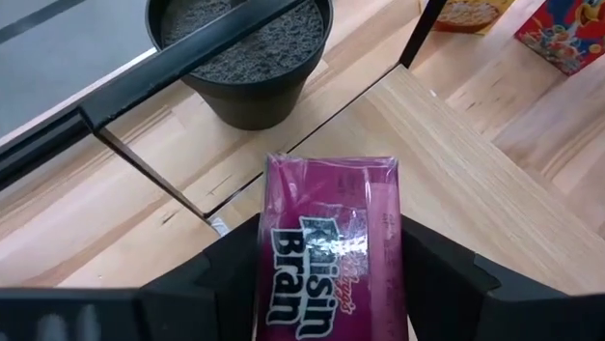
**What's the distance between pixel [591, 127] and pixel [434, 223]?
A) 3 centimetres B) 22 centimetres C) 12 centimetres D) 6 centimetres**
B) 22 centimetres

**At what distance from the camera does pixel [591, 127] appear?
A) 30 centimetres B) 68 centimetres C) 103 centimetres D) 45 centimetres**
A) 30 centimetres

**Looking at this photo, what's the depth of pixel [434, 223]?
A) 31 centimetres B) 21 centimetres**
B) 21 centimetres

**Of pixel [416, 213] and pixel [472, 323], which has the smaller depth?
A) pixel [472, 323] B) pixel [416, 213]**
A) pixel [472, 323]

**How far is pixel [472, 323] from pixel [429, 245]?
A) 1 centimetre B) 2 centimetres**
B) 2 centimetres

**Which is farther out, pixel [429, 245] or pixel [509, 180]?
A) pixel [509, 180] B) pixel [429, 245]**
A) pixel [509, 180]

